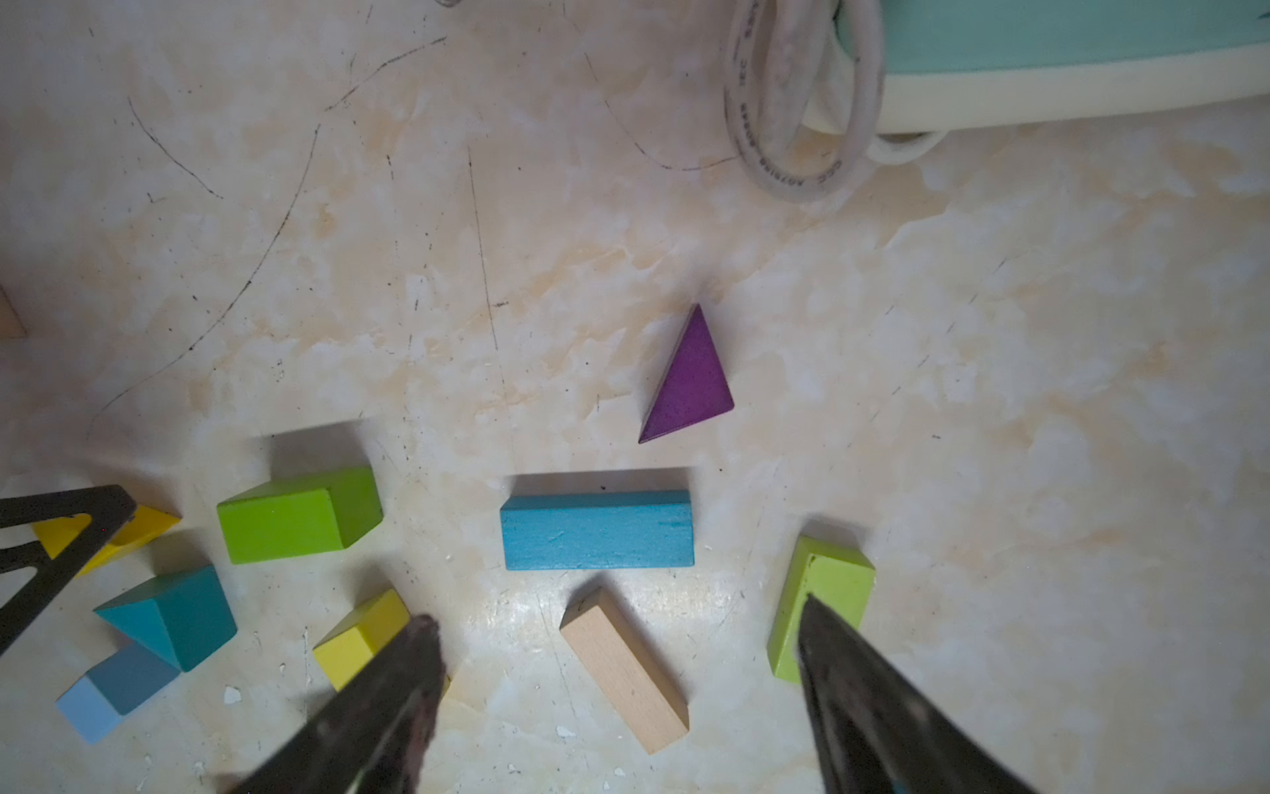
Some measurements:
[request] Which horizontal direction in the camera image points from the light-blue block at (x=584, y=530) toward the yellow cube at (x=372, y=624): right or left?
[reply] left
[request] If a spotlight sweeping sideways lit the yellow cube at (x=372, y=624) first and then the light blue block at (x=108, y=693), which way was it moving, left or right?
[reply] left
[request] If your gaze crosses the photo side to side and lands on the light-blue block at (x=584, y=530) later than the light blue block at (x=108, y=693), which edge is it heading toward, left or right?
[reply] right
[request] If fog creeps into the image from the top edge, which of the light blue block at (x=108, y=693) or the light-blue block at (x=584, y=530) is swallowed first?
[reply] the light-blue block
